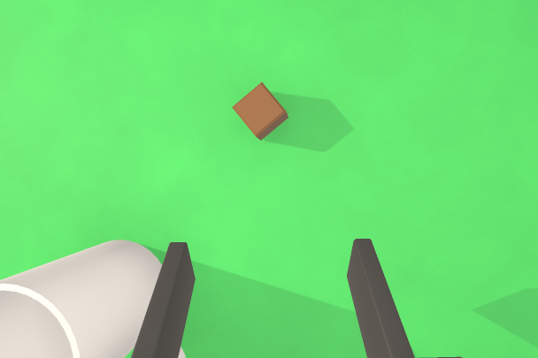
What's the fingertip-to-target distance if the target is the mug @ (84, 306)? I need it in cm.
9.1 cm.
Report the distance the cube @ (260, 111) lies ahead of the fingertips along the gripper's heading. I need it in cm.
8.9 cm.
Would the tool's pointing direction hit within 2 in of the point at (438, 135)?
No.
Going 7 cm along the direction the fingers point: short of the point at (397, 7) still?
Yes.
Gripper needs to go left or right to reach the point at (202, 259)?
Left.
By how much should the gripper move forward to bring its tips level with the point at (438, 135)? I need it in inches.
3.5 in.
